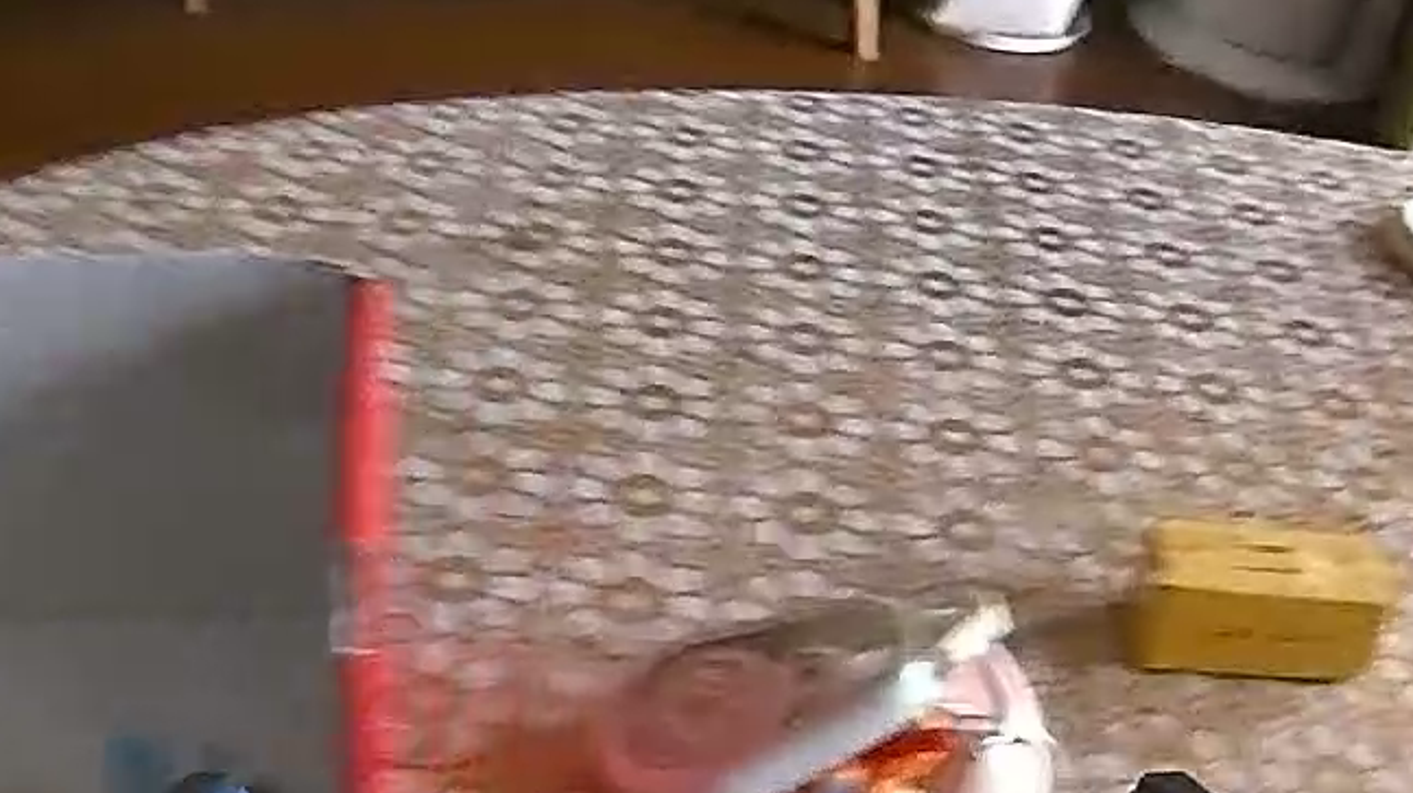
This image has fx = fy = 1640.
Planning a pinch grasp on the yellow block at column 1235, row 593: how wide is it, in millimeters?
42
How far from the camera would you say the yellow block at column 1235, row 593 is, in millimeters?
420
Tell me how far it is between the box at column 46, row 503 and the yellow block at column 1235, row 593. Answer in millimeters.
307
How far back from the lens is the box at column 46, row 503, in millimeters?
381
